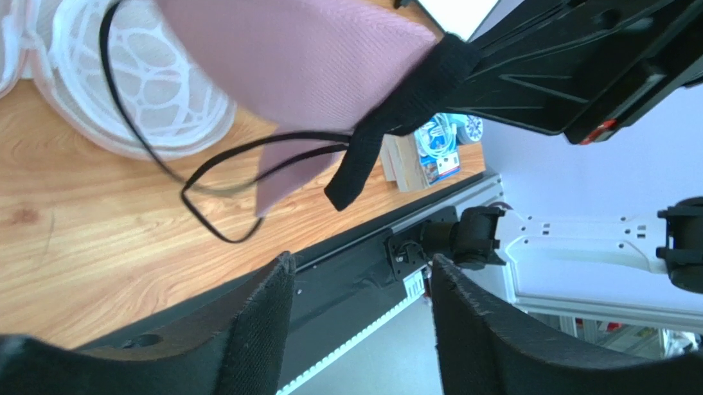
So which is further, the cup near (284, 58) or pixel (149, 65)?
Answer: Pixel (149, 65)
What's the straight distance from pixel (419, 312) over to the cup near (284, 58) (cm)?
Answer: 57.3cm
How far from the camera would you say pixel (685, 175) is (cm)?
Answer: 68.5cm
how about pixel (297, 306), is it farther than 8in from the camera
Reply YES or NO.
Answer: YES
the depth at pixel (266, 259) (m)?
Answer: 0.487m
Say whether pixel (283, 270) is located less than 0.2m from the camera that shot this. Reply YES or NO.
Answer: YES
